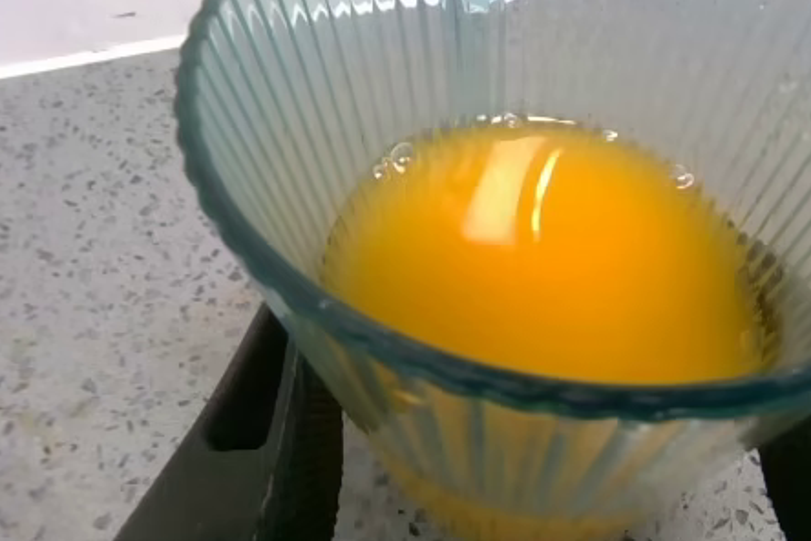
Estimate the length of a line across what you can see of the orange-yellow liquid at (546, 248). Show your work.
Physical size ≈ 7.9 cm
Edge pixels: (345, 211), (745, 286)
Size in pixels = √((745 − 345)² + (286 − 211)²) = 407 px
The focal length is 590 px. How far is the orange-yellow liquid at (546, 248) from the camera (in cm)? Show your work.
Depth = focal length × physical size ÷ size in pixels = 590 × 7.9 ÷ 407 = 11.5 cm
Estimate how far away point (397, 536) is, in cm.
14.5
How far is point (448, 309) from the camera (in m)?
0.11
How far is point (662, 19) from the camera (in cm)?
11.3
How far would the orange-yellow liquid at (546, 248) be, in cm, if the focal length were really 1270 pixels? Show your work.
Depth = focal length × physical size ÷ size in pixels = 1270 × 7.9 ÷ 407 = 24.7 cm
